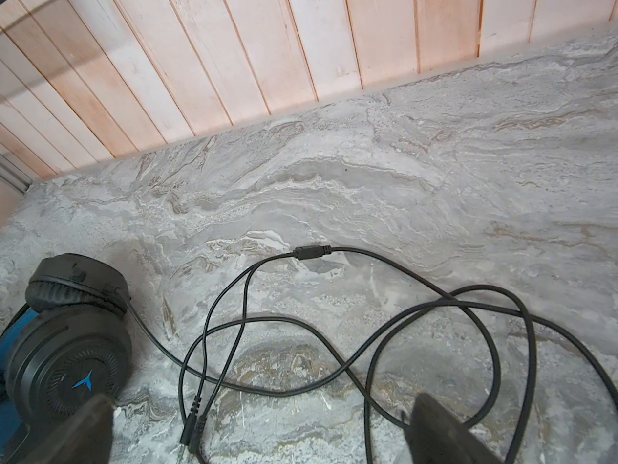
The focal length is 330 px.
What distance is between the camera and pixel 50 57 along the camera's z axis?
1.497 feet

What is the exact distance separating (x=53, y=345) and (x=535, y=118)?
46.2 centimetres

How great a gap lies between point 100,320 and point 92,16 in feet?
1.305

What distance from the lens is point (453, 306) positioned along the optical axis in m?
0.263

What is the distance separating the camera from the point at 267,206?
1.245ft

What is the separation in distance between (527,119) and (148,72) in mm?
485

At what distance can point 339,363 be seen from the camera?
0.859 ft

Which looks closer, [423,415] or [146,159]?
[423,415]

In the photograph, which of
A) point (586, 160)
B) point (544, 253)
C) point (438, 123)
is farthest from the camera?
point (438, 123)

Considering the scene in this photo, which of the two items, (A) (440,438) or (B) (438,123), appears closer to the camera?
(A) (440,438)

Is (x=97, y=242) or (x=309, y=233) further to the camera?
(x=97, y=242)

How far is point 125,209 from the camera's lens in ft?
1.536

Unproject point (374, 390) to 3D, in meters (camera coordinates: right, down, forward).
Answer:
(0.044, 0.107, 0.250)

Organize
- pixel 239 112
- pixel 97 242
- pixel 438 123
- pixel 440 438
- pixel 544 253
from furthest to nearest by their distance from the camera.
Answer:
pixel 239 112 > pixel 97 242 > pixel 438 123 > pixel 544 253 > pixel 440 438

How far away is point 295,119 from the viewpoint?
0.450 meters

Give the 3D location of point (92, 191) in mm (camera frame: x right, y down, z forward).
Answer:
(-385, -67, 528)

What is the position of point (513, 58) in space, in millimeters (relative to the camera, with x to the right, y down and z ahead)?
(213, -174, 385)

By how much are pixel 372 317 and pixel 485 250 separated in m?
0.101

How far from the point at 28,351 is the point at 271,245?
22.9 centimetres

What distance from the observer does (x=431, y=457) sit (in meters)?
0.091

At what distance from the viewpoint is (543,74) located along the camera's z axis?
1.184 feet

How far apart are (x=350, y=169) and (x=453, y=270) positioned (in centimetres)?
14.5

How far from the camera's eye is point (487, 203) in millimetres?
304
